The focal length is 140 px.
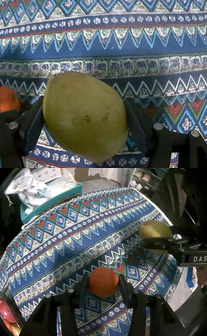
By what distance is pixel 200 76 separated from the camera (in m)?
0.158

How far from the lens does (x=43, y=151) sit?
0.527 ft

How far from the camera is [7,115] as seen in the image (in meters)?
0.127

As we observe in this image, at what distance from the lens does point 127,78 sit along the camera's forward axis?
181 mm

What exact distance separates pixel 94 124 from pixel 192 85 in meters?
0.152

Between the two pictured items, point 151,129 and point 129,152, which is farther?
point 129,152

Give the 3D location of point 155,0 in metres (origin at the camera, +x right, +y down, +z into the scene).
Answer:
(0.094, -0.137, 0.189)

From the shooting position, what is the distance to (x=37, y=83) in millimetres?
191

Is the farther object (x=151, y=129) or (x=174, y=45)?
(x=174, y=45)

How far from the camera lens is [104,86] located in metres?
0.100

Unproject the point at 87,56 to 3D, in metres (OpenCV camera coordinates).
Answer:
(-0.024, -0.039, 0.193)

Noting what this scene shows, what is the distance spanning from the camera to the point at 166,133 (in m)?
0.074

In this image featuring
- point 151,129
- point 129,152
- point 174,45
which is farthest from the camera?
point 174,45

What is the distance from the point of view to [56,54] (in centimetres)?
19.7

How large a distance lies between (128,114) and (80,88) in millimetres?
42

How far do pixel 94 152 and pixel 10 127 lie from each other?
0.060m

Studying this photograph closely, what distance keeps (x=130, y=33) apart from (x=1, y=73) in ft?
0.761

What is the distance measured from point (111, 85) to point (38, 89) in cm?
10.8

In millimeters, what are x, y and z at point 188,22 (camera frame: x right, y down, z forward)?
(145, -94, 178)

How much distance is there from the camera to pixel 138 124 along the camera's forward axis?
0.085 metres

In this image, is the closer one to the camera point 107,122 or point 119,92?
point 107,122

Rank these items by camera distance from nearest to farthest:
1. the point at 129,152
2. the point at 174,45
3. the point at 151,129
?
the point at 151,129, the point at 129,152, the point at 174,45

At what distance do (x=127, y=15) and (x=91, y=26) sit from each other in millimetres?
61
